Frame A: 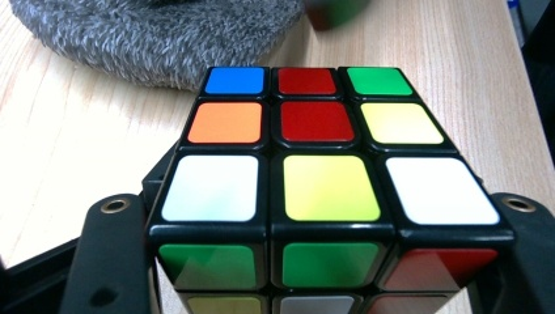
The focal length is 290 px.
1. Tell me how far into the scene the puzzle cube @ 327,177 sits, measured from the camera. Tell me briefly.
It's 55 millimetres away.
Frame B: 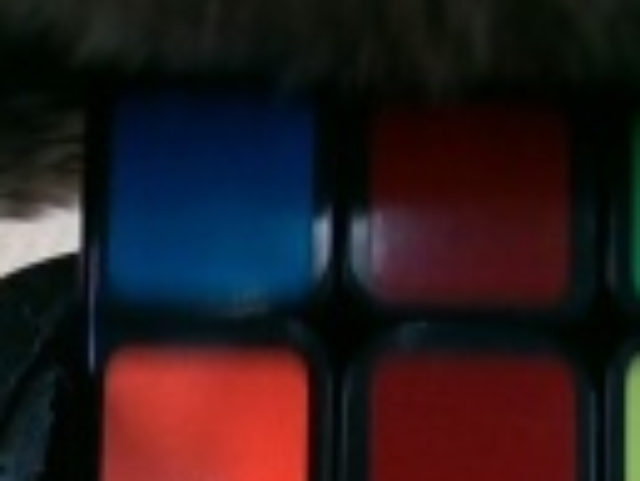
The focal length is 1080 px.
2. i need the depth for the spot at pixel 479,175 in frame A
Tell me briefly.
It's roughly 123 millimetres from the lens.
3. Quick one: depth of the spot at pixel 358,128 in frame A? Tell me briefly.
Looks like 65 millimetres.
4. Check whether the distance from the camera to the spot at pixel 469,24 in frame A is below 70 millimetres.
nope
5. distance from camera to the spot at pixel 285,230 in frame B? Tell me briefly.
That's 85 millimetres.
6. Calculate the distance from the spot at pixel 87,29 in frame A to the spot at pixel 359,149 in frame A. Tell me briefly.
I get 120 millimetres.
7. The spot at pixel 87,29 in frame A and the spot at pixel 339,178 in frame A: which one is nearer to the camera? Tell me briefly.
The spot at pixel 339,178 in frame A.
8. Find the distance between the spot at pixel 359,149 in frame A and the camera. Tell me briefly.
I'd estimate 63 millimetres.
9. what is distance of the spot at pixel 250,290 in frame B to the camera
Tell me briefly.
84 millimetres.
